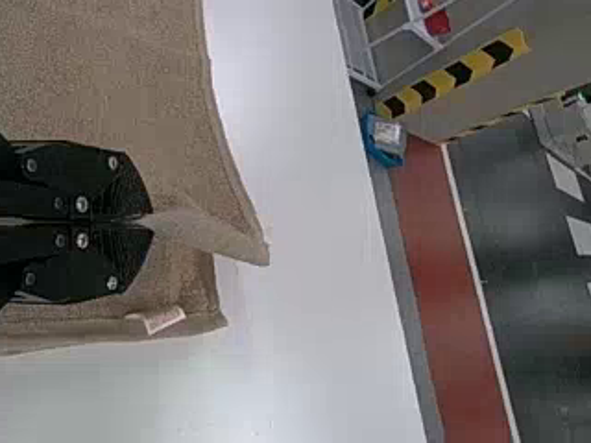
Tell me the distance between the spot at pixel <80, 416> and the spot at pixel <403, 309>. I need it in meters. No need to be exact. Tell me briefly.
Estimated: 2.0 m.
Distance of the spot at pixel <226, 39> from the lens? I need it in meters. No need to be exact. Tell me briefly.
Estimated at 0.4 m.
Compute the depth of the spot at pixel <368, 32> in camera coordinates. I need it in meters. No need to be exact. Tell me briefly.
Around 2.4 m.
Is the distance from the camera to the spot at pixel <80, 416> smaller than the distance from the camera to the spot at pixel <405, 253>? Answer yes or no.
Yes.
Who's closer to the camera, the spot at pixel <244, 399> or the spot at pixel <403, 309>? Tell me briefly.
Going with the spot at pixel <244, 399>.
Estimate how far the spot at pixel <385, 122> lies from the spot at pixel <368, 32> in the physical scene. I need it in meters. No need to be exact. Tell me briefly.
About 0.7 m.
